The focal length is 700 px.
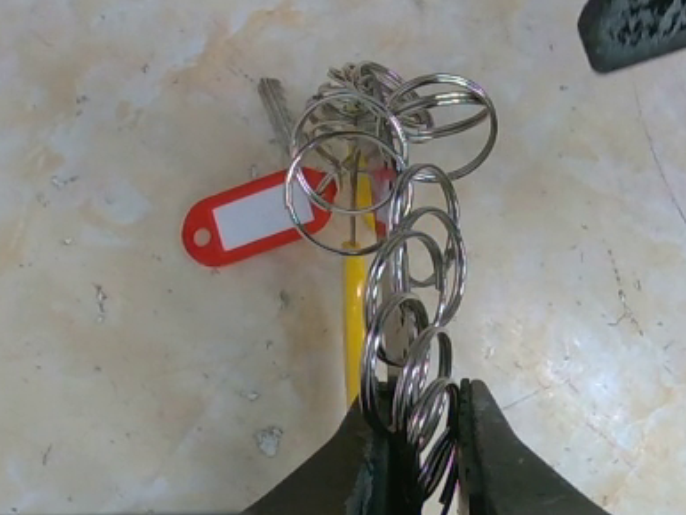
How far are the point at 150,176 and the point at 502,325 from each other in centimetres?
12.2

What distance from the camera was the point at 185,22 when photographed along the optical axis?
24.5cm

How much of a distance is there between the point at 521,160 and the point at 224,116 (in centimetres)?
10.2

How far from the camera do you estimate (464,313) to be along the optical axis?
8.93 inches

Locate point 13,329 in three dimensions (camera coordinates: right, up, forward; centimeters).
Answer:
(-9.4, -2.1, 21.1)

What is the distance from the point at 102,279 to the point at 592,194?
16.7 cm

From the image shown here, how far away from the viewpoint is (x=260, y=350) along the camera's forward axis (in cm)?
21.6

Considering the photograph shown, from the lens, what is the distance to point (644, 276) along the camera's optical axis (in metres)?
0.24

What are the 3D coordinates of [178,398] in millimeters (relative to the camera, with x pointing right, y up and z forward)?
(-48, -42, 210)

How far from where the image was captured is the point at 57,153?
0.23 metres

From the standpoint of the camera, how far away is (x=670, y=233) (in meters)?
0.24

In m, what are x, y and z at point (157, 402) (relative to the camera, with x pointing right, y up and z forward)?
(-0.054, -0.043, 0.209)

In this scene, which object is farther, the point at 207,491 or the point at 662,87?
the point at 662,87

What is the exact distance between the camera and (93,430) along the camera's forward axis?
20.5 cm

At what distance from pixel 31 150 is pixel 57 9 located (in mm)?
49

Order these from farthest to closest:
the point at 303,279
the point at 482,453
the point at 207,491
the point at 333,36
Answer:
the point at 333,36 > the point at 303,279 > the point at 207,491 > the point at 482,453

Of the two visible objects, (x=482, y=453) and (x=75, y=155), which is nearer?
(x=482, y=453)

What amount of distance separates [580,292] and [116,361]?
151mm

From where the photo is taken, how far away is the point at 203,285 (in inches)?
8.67

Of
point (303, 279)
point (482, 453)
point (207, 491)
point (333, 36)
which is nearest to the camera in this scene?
point (482, 453)

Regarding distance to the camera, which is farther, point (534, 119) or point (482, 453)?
point (534, 119)

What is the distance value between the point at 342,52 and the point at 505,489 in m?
0.19

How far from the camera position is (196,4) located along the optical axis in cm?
24.7
